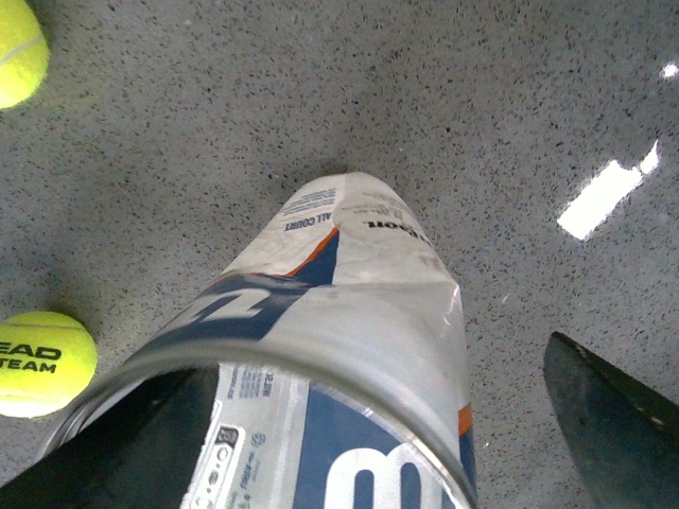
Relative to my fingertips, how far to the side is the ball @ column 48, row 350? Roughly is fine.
18 centimetres to the left
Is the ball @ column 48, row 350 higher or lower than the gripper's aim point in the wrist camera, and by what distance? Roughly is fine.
10 centimetres down
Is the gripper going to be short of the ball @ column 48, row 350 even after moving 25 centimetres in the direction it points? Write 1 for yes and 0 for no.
0
